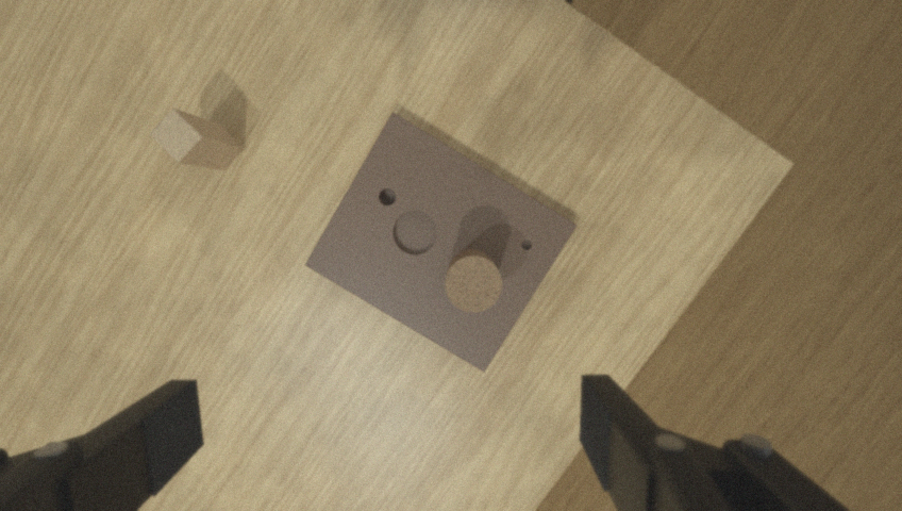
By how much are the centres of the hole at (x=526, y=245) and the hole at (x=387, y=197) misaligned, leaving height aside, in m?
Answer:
0.103 m.
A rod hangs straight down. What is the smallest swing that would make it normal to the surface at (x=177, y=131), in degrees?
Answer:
0 degrees.
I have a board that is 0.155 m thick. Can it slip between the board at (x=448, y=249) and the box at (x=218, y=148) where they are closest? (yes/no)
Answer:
No.
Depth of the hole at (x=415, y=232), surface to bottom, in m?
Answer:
0.006 m.
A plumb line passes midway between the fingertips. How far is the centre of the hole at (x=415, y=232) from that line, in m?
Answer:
0.039 m.
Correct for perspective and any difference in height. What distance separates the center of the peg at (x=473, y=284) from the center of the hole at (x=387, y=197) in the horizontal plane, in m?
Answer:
0.079 m.
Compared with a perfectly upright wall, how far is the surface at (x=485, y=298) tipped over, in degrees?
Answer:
90 degrees.
